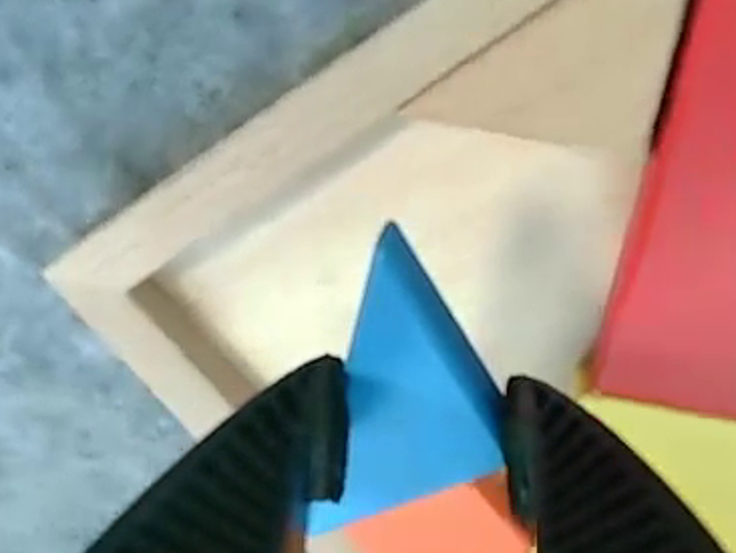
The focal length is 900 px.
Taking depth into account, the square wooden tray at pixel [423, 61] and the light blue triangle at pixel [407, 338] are 0.038 m apart.
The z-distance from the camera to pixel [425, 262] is 0.143 m.
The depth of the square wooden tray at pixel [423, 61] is 0.122 m.
